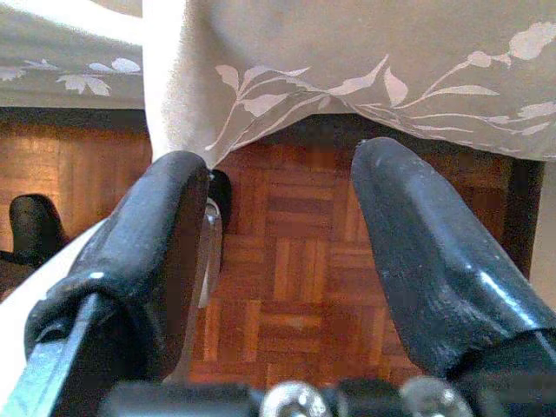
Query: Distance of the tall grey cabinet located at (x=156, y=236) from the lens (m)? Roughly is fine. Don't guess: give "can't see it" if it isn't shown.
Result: can't see it
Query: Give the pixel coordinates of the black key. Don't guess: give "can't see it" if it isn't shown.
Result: can't see it
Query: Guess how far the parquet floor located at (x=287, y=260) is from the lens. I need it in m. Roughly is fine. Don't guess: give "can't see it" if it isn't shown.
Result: 0.68 m
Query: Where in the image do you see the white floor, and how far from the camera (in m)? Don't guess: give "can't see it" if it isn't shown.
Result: can't see it
